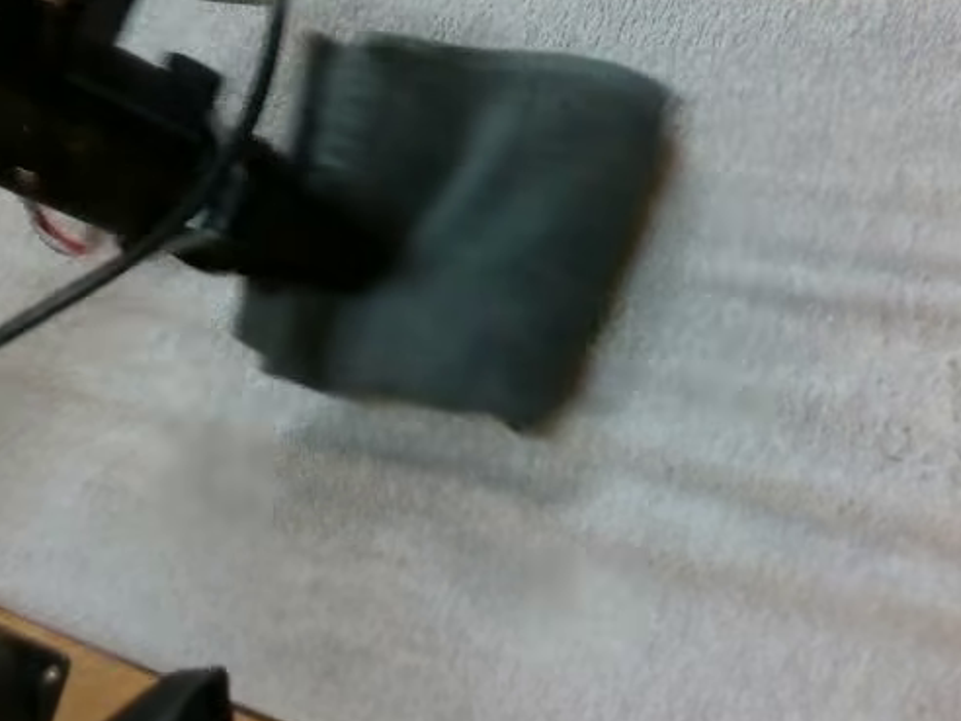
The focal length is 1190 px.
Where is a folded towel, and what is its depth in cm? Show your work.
Pixel: (487, 254)
Opposite edges: (409, 400), (503, 49)
Apparent size = sqrt((503 - 409)**2 + (400 - 49)**2) = 363 px
Physical size ~ 15.4 cm
Depth = focal length * physical size / apparent size = 1190 * 15.4 / 363 = 50.5 cm
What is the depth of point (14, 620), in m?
0.56
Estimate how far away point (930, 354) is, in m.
0.40
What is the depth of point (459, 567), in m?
0.46
